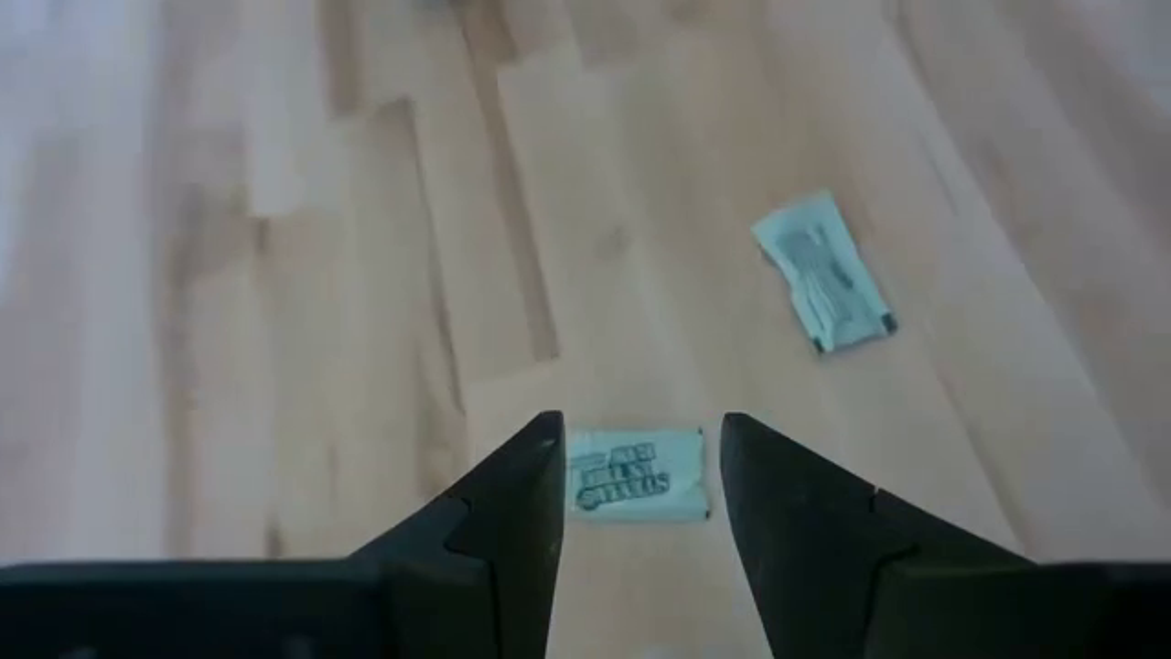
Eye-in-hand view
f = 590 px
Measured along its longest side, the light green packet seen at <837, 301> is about 6 centimetres.
